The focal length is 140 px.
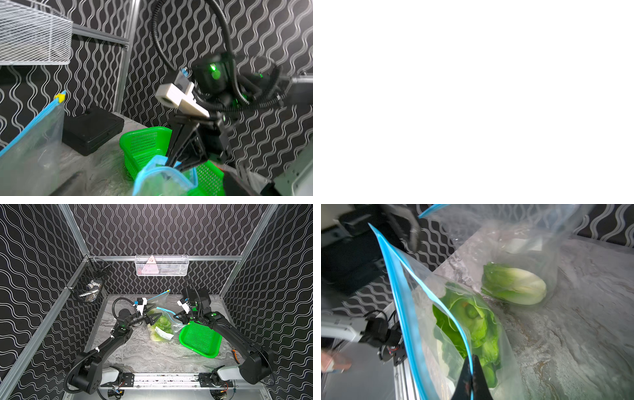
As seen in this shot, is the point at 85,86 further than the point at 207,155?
Yes

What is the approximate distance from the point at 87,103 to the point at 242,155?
2.623 feet

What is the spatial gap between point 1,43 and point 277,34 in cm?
82.2

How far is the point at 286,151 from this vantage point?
2.067ft

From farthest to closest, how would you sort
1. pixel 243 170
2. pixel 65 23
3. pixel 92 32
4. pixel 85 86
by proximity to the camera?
1. pixel 243 170
2. pixel 85 86
3. pixel 92 32
4. pixel 65 23

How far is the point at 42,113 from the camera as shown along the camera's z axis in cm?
17.4

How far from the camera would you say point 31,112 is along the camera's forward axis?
1.522 ft

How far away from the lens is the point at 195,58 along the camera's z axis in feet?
2.276

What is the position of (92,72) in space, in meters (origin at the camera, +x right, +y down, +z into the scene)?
(-0.296, -0.112, 0.658)

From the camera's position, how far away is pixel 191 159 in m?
0.235

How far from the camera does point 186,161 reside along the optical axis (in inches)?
9.16

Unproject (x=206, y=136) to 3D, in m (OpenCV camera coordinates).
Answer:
(0.085, 0.060, 0.238)

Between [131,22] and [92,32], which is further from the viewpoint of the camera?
[131,22]

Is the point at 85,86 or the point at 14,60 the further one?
the point at 85,86

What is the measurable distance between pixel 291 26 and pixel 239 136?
461 mm

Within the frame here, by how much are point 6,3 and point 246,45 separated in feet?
2.400

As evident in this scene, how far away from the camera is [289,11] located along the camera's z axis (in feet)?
1.744

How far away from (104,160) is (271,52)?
0.760 meters

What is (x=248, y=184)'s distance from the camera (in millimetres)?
611

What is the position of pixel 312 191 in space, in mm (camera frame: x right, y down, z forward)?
(382, 214, 345)

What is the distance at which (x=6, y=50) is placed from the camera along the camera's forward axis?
26.3 cm

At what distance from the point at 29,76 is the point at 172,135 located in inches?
18.56

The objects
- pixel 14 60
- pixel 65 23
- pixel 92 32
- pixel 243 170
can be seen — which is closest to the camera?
pixel 14 60
